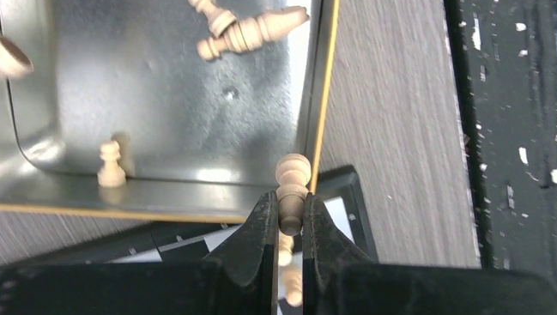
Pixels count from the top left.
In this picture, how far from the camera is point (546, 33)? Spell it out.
two hundred twenty-eight millimetres
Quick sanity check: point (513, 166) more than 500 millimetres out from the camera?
nope
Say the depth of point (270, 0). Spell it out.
two hundred fifteen millimetres
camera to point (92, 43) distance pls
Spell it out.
two hundred twenty-two millimetres
